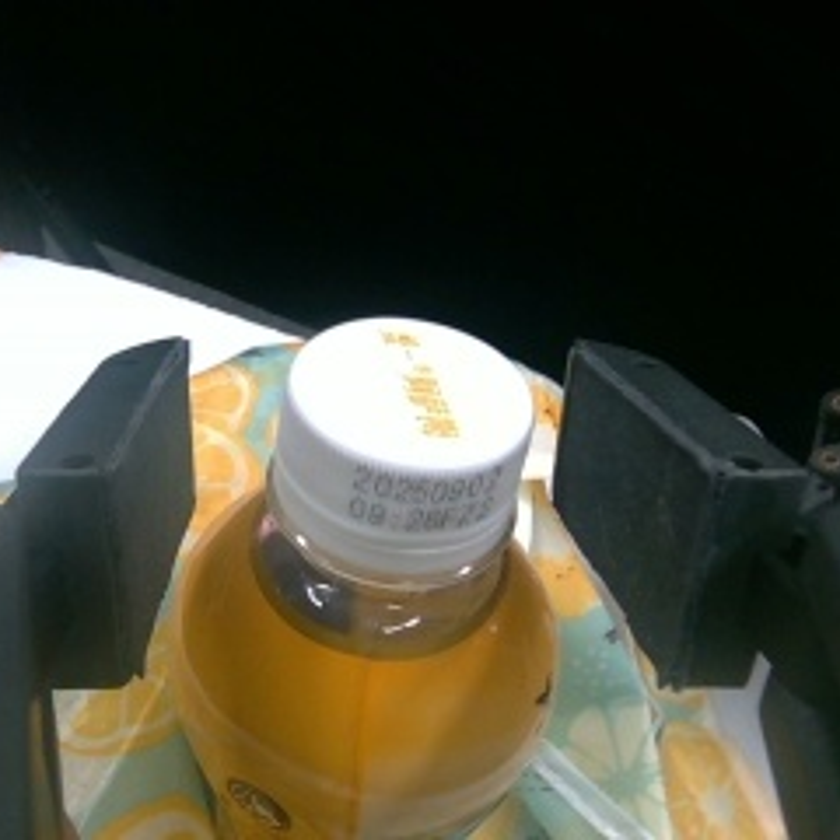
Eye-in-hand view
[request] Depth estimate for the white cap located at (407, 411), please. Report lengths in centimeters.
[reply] 8.8cm or so.
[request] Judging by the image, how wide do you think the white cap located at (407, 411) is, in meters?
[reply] I'd put it at 0.028m.
